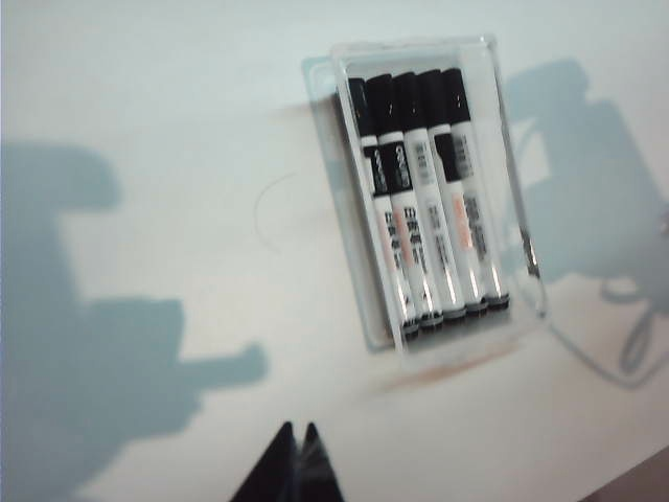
Query: Find the distance between the markers at (x=424, y=199) and the camera. In cm, please.
Result: 25.9 cm.
Query: The markers at (x=424, y=199), left or right of the fingertips, and how much? In cm, please.
Result: 5.2 cm to the right.
